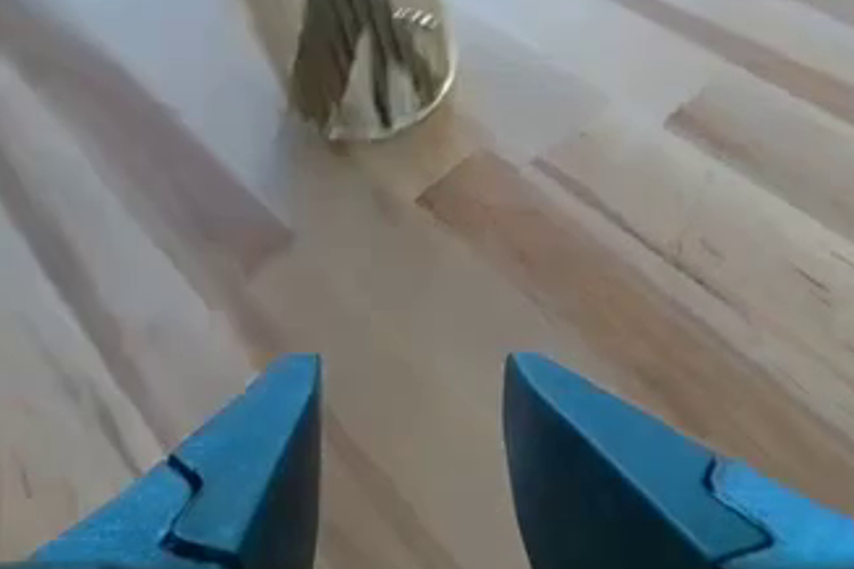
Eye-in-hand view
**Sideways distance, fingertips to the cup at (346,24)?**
Left by 1.2 centimeters.

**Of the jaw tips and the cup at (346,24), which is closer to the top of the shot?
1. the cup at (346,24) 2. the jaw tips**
1

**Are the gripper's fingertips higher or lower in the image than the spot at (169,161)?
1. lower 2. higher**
1

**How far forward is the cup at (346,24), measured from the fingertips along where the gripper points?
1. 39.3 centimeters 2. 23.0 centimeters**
2

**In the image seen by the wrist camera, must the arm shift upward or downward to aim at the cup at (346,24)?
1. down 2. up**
2

